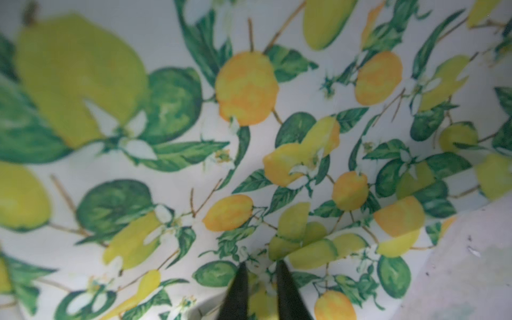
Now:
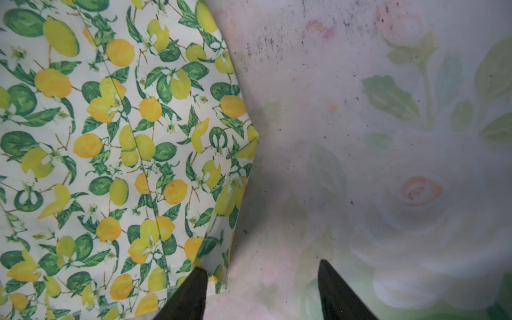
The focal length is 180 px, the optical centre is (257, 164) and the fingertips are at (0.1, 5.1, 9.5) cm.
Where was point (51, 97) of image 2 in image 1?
[227, 119]
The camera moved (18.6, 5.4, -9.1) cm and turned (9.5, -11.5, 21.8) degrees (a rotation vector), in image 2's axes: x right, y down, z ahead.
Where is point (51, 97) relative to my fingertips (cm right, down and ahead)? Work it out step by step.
In image 1: (227, 119)
Lens distortion: small
Without the rotation = (227, 119) rotated by (-9.5, 11.5, -21.8) degrees = (254, 157)
Disparity in x = 254 - 51 = 203 px
Pixels from centre = 254 - 257 = -3 px
Depth = (focal length * move right - pixels from centre * move ahead) / disparity = (180 * 18.6 - (-3) * (-9.1)) / 203 = (3348 - 27.3) / 203 = 3320.7 / 203 = 16.4 cm
Right of the camera ~ -18.8 cm
Down from the camera ~ -5.7 cm
Offset = (right, down, depth) - fingertips = (-18.8, -5.7, 16.4) - (0.1, 5.1, 9.5) = (-18.9, -10.8, 6.9) cm
Would closing now pinch that exact spot? no
